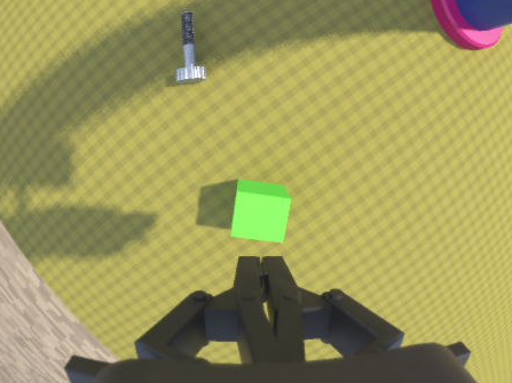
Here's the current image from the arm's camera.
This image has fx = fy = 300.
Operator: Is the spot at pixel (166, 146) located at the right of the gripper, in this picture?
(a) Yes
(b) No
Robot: b
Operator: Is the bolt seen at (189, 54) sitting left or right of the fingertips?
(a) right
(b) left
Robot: b
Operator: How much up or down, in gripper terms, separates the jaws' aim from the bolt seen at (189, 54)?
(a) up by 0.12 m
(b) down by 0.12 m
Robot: a
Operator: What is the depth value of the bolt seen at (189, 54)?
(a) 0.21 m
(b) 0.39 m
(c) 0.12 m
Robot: a
